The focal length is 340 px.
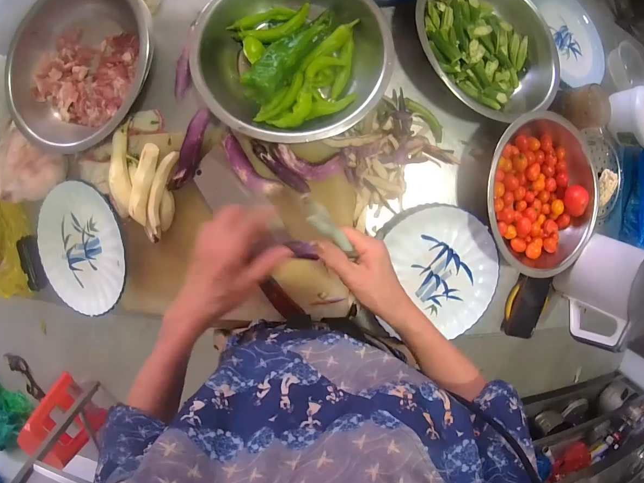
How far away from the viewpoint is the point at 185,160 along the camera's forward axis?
447mm

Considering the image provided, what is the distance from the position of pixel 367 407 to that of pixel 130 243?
451 millimetres

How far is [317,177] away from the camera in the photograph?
471 mm

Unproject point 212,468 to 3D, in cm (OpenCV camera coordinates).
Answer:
(-7.5, 16.0, 18.7)

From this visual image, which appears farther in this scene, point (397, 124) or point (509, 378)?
point (509, 378)

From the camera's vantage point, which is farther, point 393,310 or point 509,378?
point 509,378

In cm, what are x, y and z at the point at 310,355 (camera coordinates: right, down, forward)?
(-1.0, 10.7, 30.1)

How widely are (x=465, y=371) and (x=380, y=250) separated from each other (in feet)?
0.631

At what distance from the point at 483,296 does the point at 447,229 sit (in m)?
0.145

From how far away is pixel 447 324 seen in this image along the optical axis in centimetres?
55.8

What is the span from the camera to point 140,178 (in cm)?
42.2

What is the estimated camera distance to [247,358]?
31.1 centimetres

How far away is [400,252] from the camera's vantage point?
0.530 meters

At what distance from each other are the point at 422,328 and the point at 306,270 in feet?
0.716

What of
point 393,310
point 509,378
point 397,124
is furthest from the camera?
point 509,378

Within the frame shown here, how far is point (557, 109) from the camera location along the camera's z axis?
44.5 centimetres

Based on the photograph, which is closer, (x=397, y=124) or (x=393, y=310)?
(x=393, y=310)

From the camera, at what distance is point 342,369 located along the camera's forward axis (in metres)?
0.291

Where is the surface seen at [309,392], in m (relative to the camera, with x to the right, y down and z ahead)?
(-0.010, 0.128, 0.265)

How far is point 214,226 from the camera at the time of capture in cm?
36.1

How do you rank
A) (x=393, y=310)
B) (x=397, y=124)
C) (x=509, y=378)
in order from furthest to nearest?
1. (x=509, y=378)
2. (x=397, y=124)
3. (x=393, y=310)

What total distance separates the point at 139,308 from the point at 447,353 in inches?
19.48

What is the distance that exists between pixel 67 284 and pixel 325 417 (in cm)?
53.5
